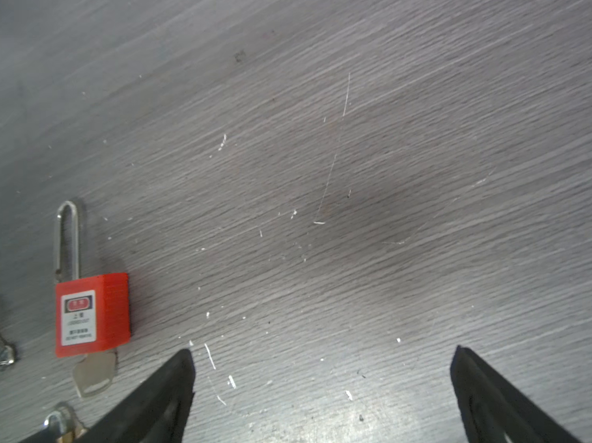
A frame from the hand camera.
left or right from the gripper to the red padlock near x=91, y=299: Left
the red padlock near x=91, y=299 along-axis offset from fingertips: 7.2cm
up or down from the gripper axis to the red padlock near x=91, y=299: Down
